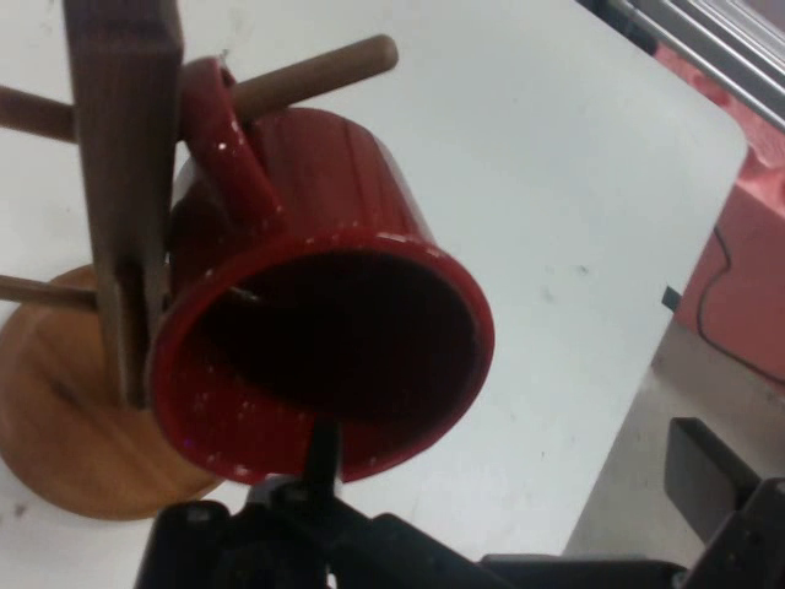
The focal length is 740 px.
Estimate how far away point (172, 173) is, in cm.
20.3
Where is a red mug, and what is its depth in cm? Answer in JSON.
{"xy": [320, 306], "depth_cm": 30.4}
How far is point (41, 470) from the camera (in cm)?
39.3
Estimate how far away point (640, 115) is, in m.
0.645
